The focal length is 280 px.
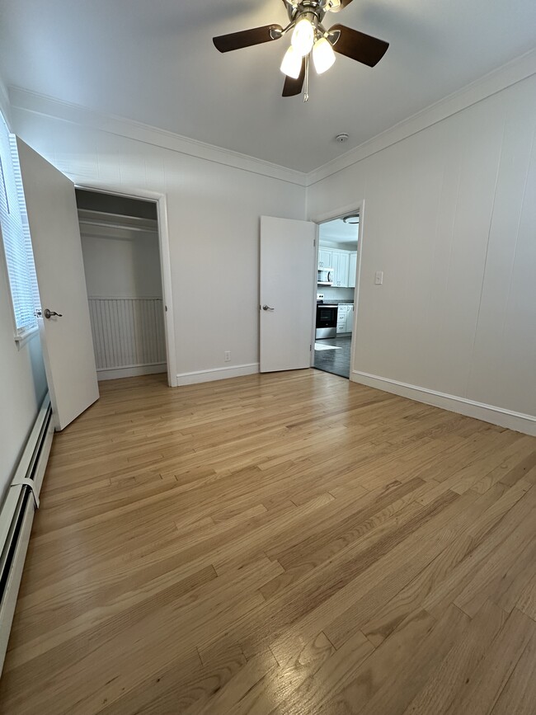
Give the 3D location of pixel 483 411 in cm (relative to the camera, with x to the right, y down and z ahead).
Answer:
(174, 43, 225)

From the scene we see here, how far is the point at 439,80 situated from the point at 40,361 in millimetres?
3816

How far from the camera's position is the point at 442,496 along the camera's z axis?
4.63 feet

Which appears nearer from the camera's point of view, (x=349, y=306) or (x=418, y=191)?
(x=418, y=191)

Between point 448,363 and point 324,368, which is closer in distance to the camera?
point 448,363

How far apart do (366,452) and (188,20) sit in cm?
281

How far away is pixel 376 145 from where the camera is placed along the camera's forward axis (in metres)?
2.78

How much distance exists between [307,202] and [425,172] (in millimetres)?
1650

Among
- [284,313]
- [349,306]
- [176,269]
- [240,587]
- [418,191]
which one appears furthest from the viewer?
[349,306]

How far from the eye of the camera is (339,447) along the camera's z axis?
187 centimetres

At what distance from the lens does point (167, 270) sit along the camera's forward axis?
294 centimetres

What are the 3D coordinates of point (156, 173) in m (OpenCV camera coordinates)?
(-1.11, -1.83, 2.77)

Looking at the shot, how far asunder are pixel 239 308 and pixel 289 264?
889 mm

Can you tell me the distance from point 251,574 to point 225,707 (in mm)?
346

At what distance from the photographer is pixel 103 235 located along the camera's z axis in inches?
129

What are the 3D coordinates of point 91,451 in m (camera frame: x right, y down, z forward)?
(-1.17, 0.62, 1.83)

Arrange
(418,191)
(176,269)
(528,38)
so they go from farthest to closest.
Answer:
(176,269)
(418,191)
(528,38)

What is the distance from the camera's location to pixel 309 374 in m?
3.69

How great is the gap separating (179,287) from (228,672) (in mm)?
2939

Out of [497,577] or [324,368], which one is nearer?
[497,577]

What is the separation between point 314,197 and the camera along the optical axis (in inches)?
144

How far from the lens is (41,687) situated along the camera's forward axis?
71 centimetres

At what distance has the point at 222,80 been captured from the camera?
6.72 feet
